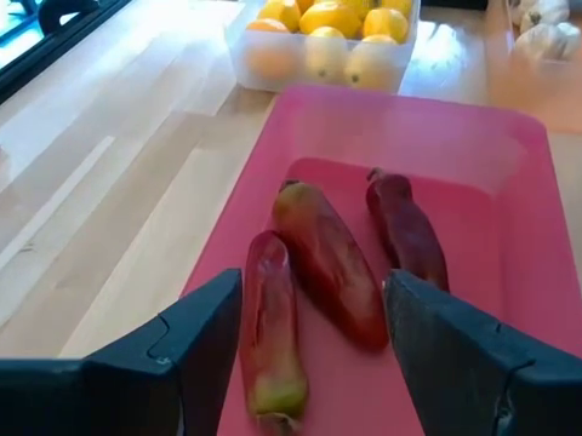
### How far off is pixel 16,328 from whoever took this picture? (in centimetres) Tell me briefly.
That's 25.0 cm.

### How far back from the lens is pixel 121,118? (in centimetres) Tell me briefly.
Pixel 121,118 sits about 39.7 cm away.

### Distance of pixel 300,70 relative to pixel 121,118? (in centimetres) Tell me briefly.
It comes to 18.9 cm.

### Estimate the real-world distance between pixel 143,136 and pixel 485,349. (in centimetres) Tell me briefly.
Around 37.3 cm, point to point.

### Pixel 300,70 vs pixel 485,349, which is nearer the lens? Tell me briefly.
Should be pixel 485,349.

